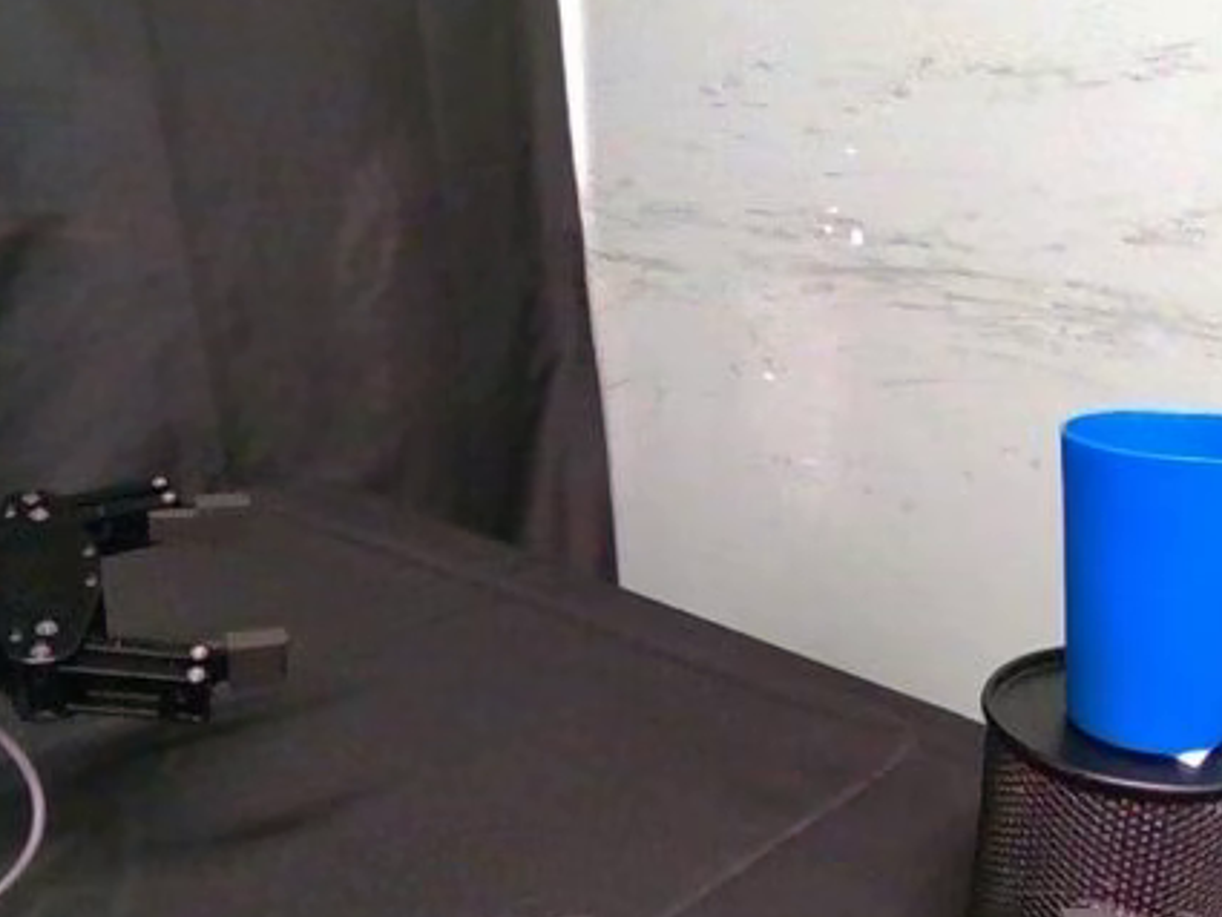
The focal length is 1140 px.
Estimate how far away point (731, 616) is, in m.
1.050
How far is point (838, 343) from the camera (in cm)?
87.3
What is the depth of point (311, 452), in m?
0.903
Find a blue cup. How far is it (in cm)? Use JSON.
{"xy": [1183, 501], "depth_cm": 26.9}
